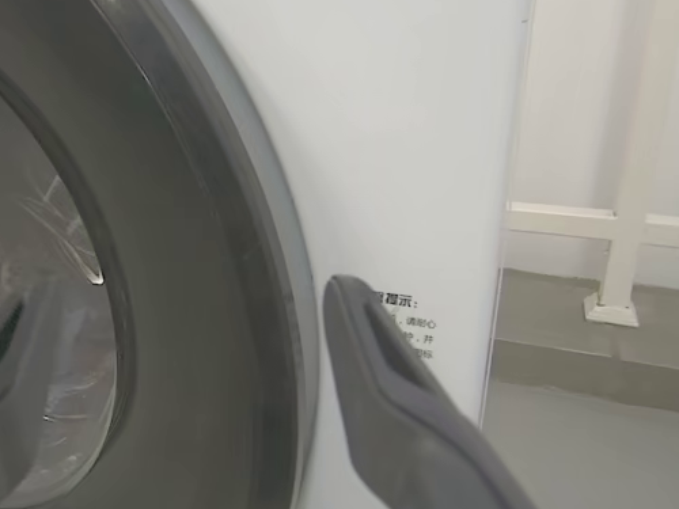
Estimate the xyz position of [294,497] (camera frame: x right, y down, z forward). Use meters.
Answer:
(-0.018, 0.096, 0.267)

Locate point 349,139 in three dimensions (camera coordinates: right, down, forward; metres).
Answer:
(0.003, -0.041, 0.246)

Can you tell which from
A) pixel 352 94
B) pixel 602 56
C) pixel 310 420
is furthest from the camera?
pixel 602 56

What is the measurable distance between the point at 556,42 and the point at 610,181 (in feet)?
0.773

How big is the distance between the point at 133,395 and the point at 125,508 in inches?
2.44

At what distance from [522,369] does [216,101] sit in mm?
1007

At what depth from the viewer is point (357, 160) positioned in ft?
0.813

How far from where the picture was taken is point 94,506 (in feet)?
1.048

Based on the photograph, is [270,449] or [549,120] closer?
[270,449]

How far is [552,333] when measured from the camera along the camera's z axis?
1.173 metres

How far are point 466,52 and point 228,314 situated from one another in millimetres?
119

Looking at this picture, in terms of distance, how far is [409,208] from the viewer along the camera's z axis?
250mm

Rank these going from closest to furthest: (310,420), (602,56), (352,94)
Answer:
(352,94) < (310,420) < (602,56)

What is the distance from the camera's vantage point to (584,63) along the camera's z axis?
44.18 inches

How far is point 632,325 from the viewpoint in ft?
3.928

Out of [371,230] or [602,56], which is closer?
[371,230]

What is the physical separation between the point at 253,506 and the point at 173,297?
0.296 feet

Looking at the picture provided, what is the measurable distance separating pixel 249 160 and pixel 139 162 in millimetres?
41

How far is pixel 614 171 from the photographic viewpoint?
1170 millimetres

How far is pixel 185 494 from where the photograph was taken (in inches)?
11.16

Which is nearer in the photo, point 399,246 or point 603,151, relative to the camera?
point 399,246

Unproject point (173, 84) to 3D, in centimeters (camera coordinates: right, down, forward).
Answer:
(-5.5, -5.7, 21.7)

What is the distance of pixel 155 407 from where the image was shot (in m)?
0.282
